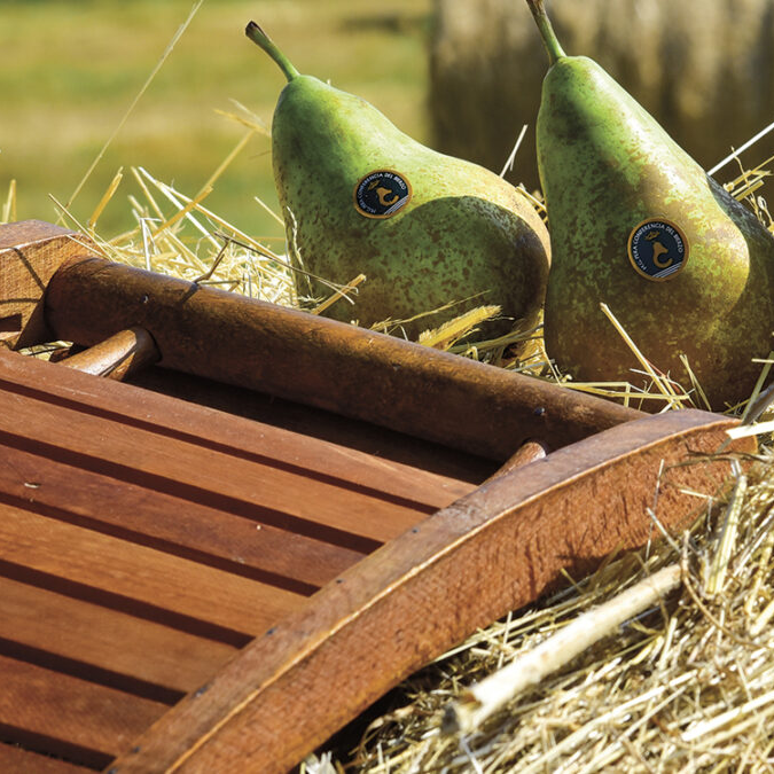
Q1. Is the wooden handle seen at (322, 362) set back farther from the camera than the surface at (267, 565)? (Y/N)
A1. Y

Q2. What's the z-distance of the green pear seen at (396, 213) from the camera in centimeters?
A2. The distance from the camera to the green pear seen at (396, 213) comes out to 61.3 cm.

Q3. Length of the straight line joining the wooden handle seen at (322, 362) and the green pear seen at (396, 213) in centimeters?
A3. The distance separating the wooden handle seen at (322, 362) and the green pear seen at (396, 213) is roughly 8.0 cm.

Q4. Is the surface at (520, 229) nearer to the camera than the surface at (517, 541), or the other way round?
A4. Comparing the surface at (517, 541) and the surface at (520, 229), the smaller distance from the camera belongs to the surface at (517, 541).

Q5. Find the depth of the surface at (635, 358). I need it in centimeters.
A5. The surface at (635, 358) is at a depth of 58.2 cm.

